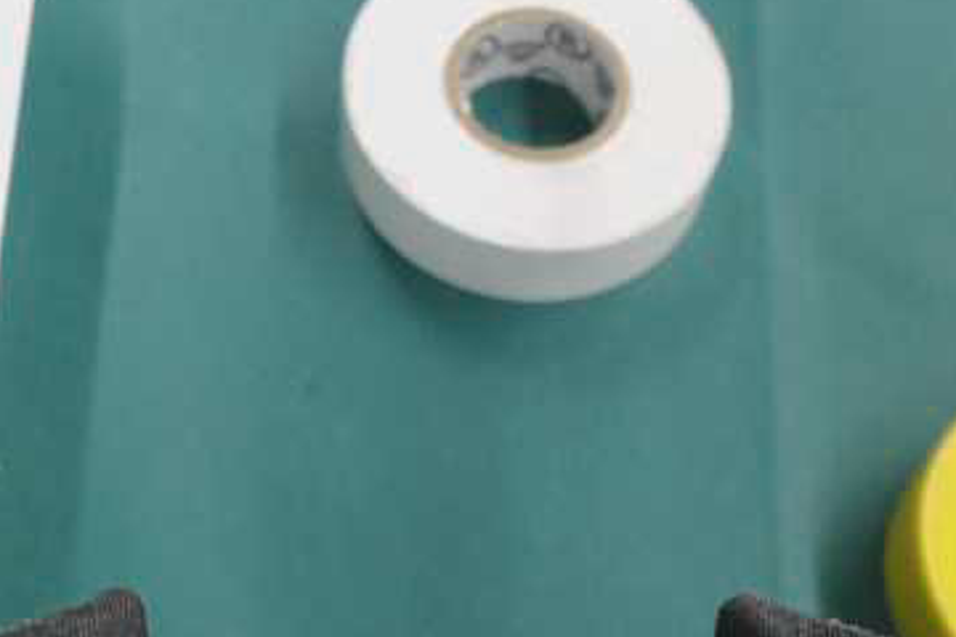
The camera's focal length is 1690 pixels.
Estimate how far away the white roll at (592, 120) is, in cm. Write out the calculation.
True span ≈ 7.4 cm
Edges: (343, 120), (728, 120)
Span in pixels = 728 − 343 = 385 px
Distance from the camera = focal length × true span / span in pixels = 1690 × 7.4 / 385 = 32.5 cm
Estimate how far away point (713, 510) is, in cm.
31.5
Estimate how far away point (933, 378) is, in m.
0.329
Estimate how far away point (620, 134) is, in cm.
32.2
